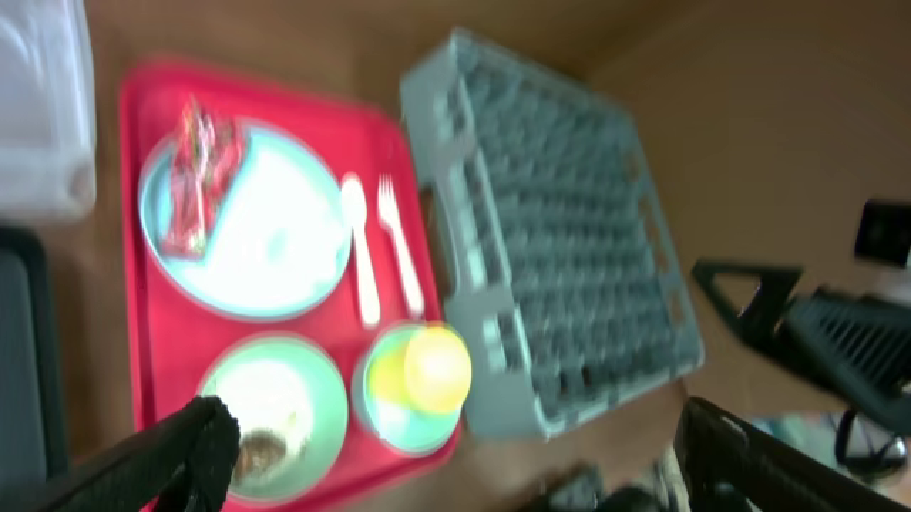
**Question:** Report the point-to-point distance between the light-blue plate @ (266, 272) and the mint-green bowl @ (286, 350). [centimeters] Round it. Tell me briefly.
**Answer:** A string stretched from the light-blue plate @ (266, 272) to the mint-green bowl @ (286, 350) would measure 8 centimeters.

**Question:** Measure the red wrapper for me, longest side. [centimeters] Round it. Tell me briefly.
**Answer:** The estimate for the length of the red wrapper is 13 centimeters.

